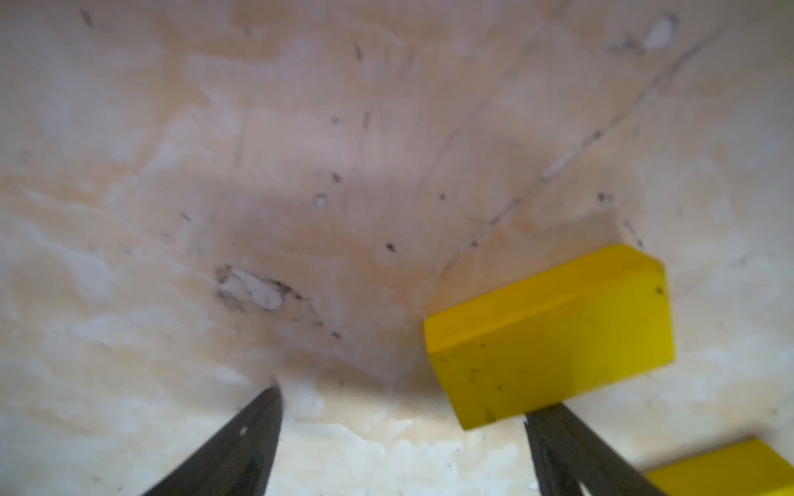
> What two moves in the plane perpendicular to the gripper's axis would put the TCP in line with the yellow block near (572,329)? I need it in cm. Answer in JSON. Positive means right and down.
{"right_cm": 4, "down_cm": -4}
